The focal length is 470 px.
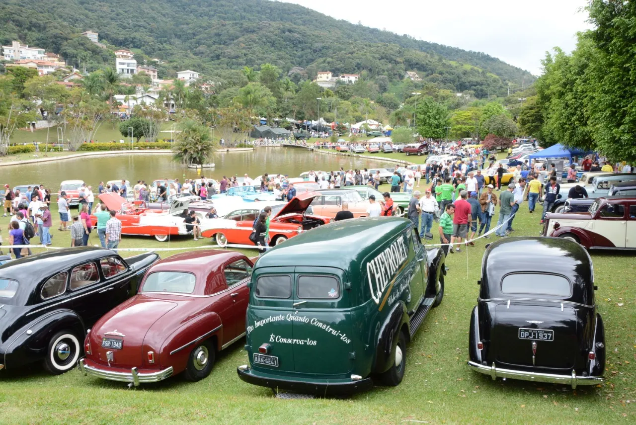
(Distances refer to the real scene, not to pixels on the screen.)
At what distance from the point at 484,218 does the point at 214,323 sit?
1039 centimetres

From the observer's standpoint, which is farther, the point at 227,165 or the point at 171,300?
the point at 227,165

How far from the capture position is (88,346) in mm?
7043

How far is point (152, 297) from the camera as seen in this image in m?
7.79

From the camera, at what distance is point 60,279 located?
8.02m

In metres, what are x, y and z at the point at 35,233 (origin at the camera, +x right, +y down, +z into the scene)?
(-9.24, 0.70, 15.27)

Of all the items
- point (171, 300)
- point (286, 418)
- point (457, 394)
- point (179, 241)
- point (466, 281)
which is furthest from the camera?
point (179, 241)

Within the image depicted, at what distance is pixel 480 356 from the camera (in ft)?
21.0

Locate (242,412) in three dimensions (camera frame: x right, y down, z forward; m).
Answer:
(-0.88, 2.34, 5.47)

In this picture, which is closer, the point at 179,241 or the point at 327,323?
the point at 327,323

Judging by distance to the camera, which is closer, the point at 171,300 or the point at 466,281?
the point at 171,300

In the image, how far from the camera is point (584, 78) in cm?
2611

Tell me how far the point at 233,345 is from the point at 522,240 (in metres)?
5.42

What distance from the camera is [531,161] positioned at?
3191 centimetres

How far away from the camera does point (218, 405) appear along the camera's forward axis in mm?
5699

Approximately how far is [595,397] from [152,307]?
6.37m

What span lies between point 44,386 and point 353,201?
39.2 feet

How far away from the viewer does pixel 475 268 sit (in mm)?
11953

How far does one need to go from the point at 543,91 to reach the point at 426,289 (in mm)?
38266

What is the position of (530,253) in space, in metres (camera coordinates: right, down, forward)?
(3.28, 0.64, 7.22)

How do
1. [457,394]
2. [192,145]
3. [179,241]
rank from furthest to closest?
[192,145] > [179,241] > [457,394]

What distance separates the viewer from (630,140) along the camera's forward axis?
46.6 ft

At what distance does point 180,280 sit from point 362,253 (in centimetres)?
340
